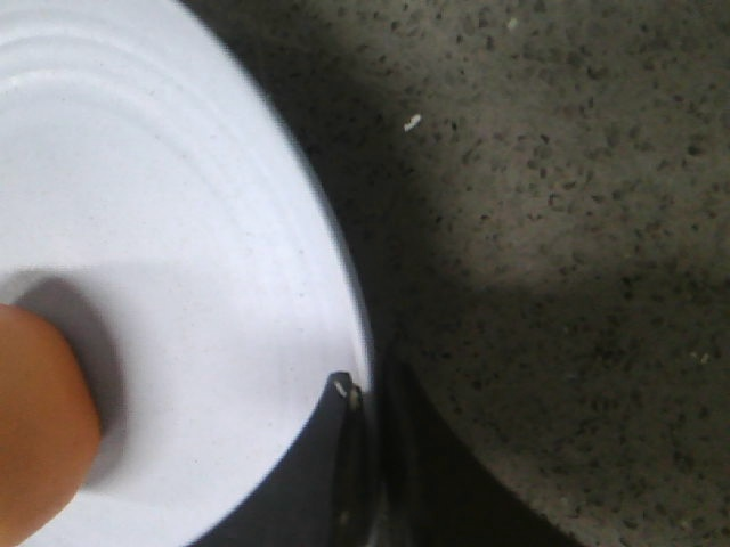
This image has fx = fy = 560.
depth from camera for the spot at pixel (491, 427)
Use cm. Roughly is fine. 14
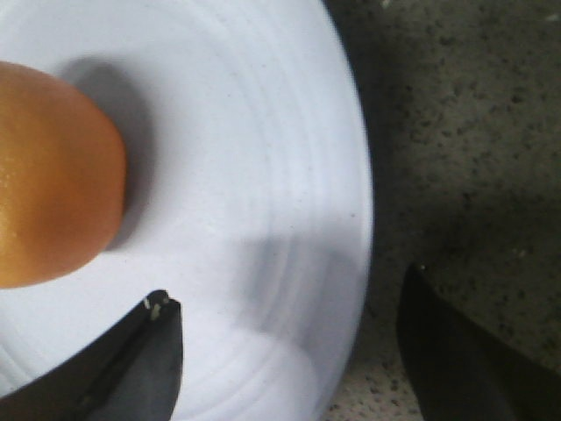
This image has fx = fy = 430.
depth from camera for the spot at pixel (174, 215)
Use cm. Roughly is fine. 17
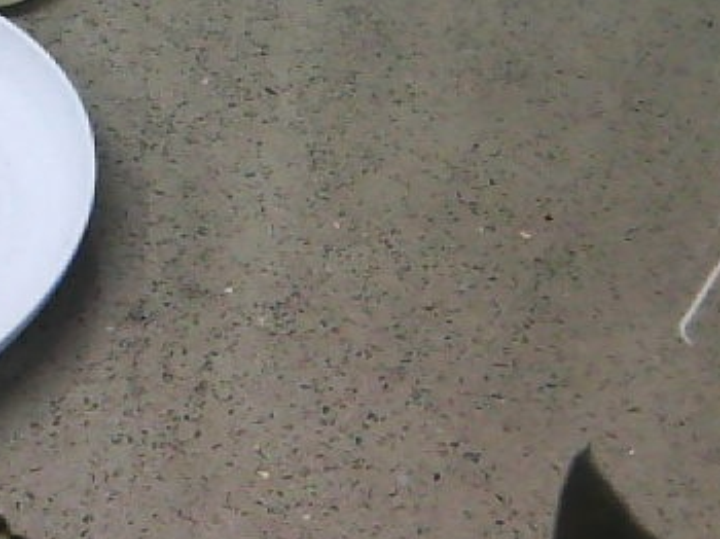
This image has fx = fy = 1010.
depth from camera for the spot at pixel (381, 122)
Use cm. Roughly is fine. 43
